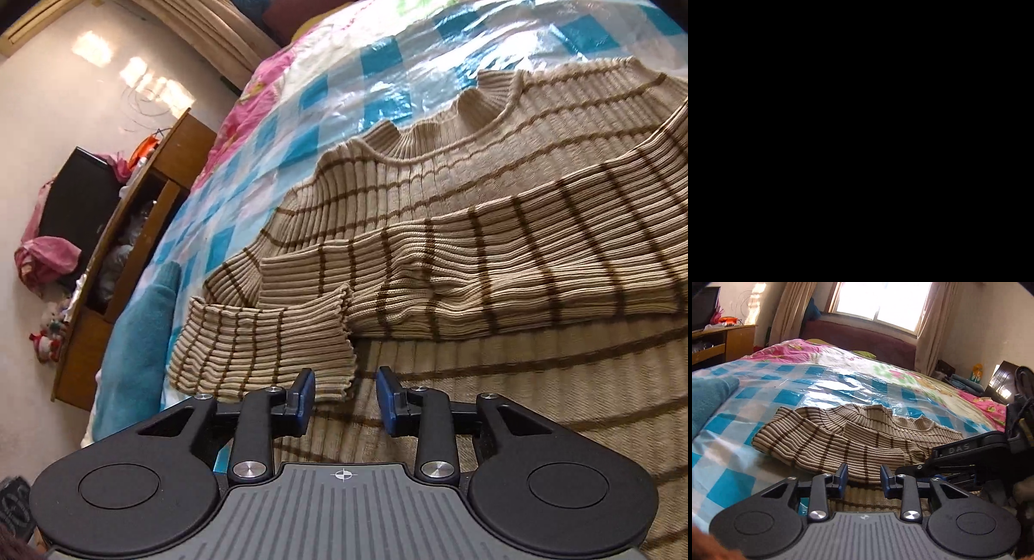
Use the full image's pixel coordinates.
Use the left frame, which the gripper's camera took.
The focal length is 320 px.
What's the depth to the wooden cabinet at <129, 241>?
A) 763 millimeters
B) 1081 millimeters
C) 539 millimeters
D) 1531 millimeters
B
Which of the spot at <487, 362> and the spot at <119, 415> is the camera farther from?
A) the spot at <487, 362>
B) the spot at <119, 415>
B
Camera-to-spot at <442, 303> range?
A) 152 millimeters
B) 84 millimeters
A
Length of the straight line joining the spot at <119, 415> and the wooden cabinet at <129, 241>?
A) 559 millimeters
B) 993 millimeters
B
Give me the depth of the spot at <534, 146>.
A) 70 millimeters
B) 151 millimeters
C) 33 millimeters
B
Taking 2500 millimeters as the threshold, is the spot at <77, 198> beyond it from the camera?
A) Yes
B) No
B
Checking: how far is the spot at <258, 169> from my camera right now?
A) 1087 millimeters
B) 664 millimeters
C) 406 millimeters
C
